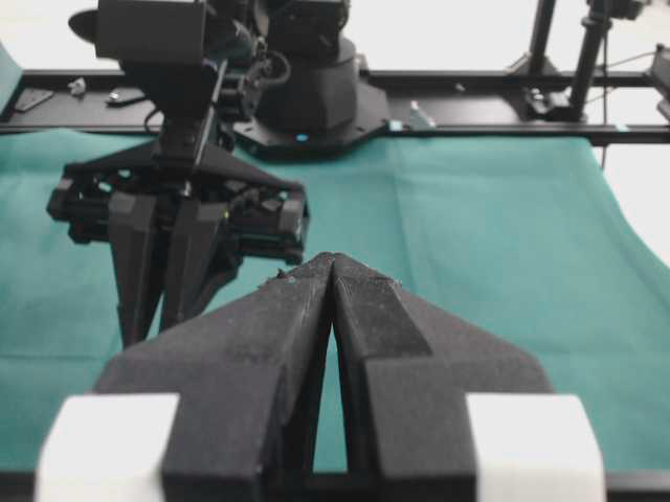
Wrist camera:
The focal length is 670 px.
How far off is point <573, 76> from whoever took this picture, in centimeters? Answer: 75.2 centimeters
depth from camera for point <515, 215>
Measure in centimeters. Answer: 58.7 centimeters
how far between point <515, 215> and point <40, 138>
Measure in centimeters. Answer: 45.6 centimeters
